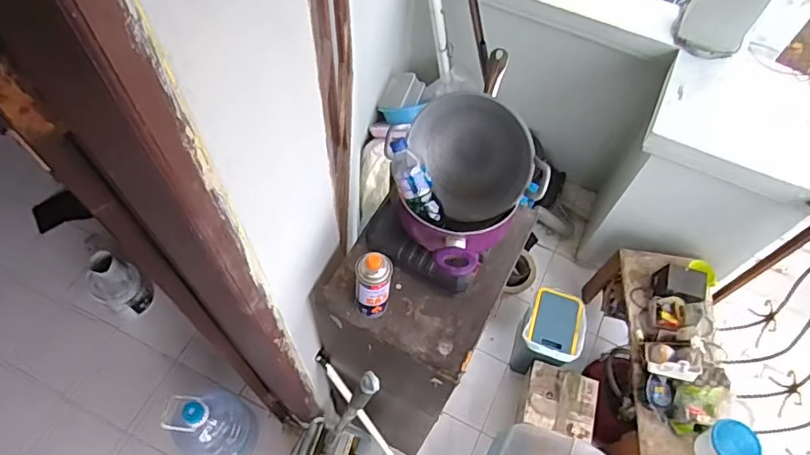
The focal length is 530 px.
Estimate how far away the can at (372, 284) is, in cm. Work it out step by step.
Edge pixels: (374, 251), (374, 317)
Actual size ≈ 12.7 cm
Apparent size = 317 - 251 = 66 px
Distance from the camera = focal length × actual size / apparent size = 530 × 12.7 / 66 = 102.0 cm
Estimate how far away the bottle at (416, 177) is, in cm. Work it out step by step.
Edge pixels: (399, 138), (440, 226)
Actual size ≈ 18.9 cm
Apparent size = √((440 - 399)² + (226 - 138)²) = 97 px
Distance from the camera = focal length × actual size / apparent size = 530 × 18.9 / 97 = 103.3 cm
